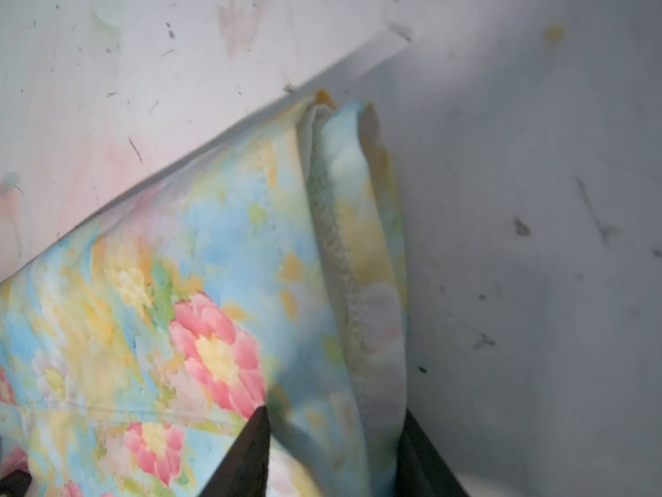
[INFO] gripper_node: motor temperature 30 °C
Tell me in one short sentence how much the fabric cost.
I can't tell the fabric's price from a photo.
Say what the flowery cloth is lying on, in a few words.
a pale, marked surface
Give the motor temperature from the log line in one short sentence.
The logged motor temperature is 30 °C.
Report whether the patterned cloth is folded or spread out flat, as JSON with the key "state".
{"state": "folded"}
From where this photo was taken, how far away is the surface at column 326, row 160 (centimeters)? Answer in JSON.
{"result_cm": 7.0}
